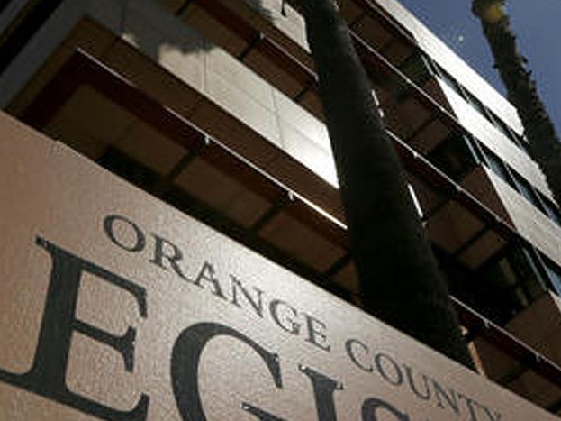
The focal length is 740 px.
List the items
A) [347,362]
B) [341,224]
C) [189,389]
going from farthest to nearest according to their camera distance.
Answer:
[341,224] → [347,362] → [189,389]

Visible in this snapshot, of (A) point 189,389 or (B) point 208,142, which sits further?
(B) point 208,142

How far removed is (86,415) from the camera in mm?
2098

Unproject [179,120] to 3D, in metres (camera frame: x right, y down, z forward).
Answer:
(-1.43, -1.29, 10.84)

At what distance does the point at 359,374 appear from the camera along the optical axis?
313 centimetres

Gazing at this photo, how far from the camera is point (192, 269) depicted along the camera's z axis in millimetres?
2823

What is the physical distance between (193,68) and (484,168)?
10.9 m

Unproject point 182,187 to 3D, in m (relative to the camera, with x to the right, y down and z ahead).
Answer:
(-1.54, -0.35, 11.99)

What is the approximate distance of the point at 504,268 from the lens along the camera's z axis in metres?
18.1

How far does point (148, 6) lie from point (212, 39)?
10.7ft

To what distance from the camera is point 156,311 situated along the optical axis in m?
2.55

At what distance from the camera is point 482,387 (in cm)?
370

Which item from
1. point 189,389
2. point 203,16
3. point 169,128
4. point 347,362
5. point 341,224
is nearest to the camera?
point 189,389

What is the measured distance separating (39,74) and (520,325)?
37.8ft

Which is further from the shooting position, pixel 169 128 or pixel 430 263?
pixel 169 128

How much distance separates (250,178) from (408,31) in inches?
597

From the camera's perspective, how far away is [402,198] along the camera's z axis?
6111mm

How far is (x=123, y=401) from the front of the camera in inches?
87.3

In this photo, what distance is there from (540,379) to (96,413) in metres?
14.1

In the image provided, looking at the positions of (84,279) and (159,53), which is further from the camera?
(159,53)

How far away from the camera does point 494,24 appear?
16.4m

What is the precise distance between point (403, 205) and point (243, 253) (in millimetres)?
3128

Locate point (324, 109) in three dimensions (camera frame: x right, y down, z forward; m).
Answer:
(0.44, -0.98, 7.29)
